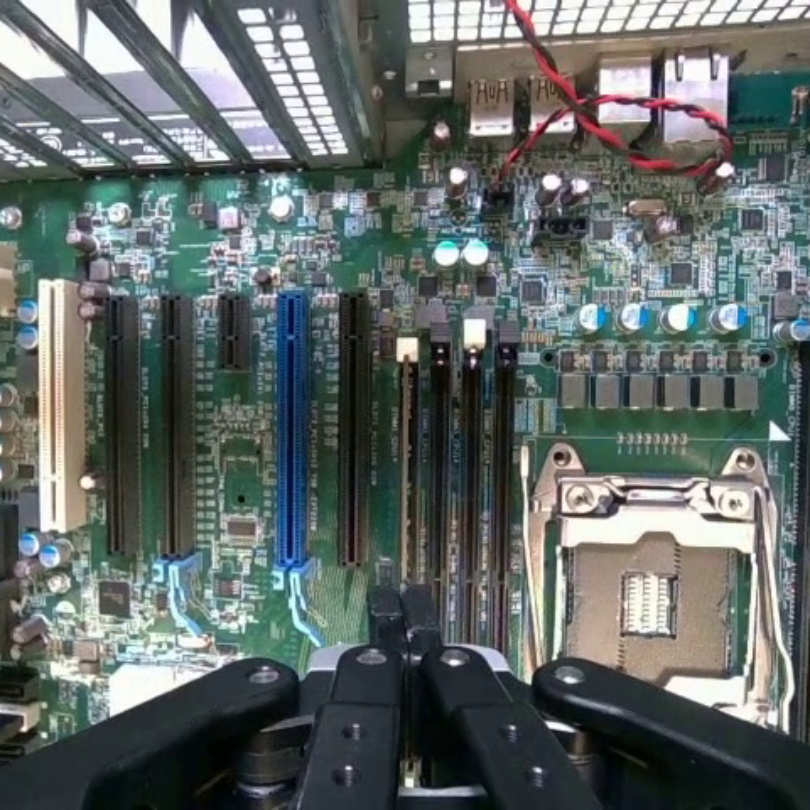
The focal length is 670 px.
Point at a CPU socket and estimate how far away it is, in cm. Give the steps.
Pixel: (648, 589)
Endpoints: (528, 582), (776, 586)
Size in pixels = √((776 − 528)² + (586 − 582)²) = 248 px
Actual size ≈ 7.5 cm
Depth = focal length × actual size ÷ size in pixels = 670 × 7.5 ÷ 248 = 20.3 cm
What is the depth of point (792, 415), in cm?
20.5
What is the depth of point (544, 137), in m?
0.203
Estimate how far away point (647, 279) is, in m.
0.210
